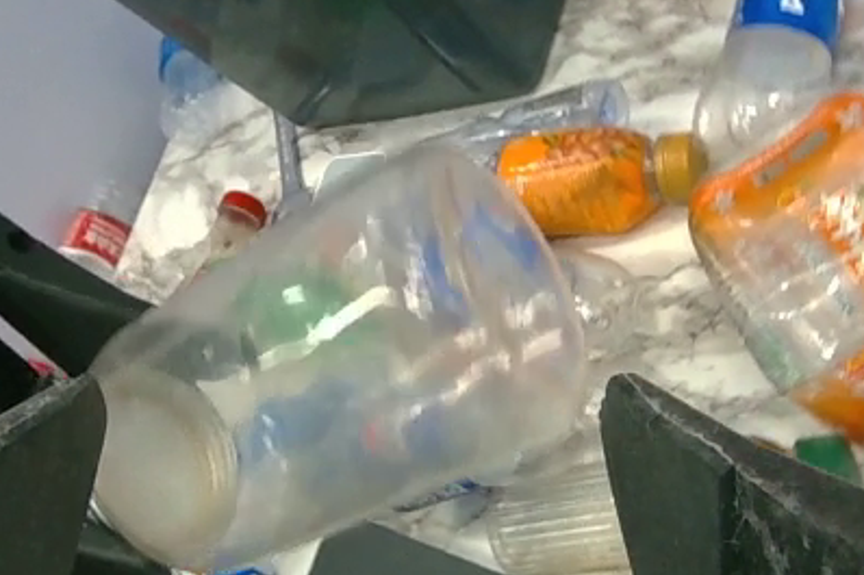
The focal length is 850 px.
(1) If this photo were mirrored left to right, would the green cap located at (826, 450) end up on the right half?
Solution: no
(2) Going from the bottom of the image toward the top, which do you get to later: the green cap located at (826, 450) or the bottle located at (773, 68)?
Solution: the bottle
